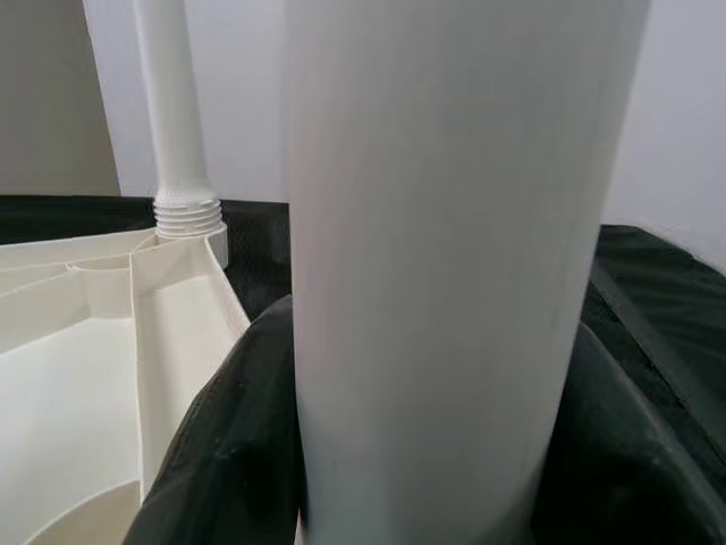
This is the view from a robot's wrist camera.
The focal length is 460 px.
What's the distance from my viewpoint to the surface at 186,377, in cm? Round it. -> 22 cm
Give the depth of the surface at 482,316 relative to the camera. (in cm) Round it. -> 5 cm
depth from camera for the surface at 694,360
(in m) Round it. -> 0.23 m
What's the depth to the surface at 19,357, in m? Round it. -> 0.25 m
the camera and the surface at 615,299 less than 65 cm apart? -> Yes
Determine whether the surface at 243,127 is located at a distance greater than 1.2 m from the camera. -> No
